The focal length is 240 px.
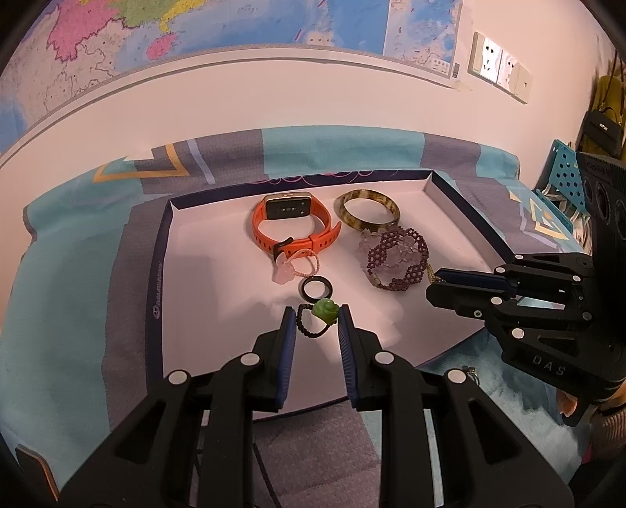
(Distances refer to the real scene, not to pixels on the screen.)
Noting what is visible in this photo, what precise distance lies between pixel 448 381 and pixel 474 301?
0.248ft

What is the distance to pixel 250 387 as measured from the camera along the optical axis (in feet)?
0.224

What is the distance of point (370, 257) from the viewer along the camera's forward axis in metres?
0.182

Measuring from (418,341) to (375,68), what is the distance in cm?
32.4

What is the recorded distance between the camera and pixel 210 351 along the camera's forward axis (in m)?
0.132

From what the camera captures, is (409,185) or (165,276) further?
(409,185)

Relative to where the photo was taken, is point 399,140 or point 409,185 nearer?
point 409,185

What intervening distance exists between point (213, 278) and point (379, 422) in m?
0.150

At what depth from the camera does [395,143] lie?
320 mm

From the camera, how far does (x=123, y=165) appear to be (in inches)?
8.56

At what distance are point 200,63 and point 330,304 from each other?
0.283 metres

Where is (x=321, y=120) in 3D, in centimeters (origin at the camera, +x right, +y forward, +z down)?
(0.9, 28.8, -17.6)

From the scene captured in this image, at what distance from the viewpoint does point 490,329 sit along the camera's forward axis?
10.1cm

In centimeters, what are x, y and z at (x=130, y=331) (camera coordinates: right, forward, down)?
(-13.4, 12.9, 5.8)

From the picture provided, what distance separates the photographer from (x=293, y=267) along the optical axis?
0.177 m

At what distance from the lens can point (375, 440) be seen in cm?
10.4

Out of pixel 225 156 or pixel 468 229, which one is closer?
pixel 468 229

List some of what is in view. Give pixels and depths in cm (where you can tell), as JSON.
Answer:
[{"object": "black ring", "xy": [317, 290]}, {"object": "white tray", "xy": [155, 274], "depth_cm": 13.8}, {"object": "pink charm", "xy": [284, 270], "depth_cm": 17.1}, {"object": "blue pegboard", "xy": [566, 179]}, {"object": "amber bangle", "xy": [367, 211]}, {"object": "orange watch", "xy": [290, 226], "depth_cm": 21.2}]
